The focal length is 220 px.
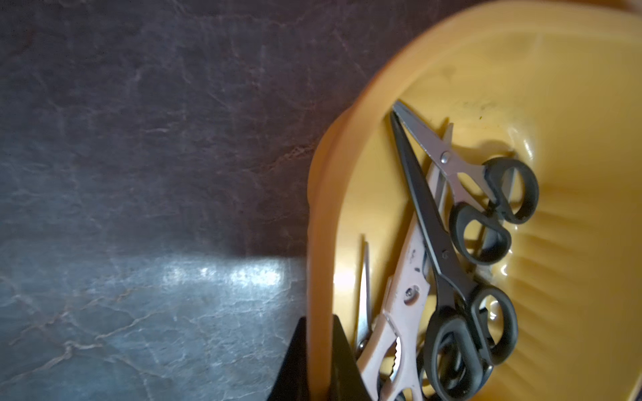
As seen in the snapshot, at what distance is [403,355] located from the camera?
13.2 cm

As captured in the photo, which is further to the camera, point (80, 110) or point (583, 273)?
point (583, 273)

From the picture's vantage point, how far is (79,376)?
111mm

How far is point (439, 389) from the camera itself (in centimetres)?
13.4

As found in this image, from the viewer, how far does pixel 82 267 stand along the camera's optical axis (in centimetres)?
9.9

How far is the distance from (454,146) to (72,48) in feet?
0.554

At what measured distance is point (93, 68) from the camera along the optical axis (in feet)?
0.274

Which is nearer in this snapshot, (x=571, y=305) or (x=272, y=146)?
(x=272, y=146)

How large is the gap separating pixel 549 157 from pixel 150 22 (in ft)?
0.661

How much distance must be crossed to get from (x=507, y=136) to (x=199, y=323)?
0.193 meters

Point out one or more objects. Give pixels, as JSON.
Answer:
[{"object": "box", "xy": [320, 208]}]

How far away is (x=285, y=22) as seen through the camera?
0.308 feet

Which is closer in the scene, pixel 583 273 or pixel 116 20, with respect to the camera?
pixel 116 20

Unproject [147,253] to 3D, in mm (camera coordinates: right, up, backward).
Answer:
(-79, -24, -104)

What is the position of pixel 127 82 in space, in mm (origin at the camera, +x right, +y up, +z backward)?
(-74, 42, -87)

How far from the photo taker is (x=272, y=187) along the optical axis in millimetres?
110

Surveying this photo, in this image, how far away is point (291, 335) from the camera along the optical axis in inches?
5.27

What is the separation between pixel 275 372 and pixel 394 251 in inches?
3.97
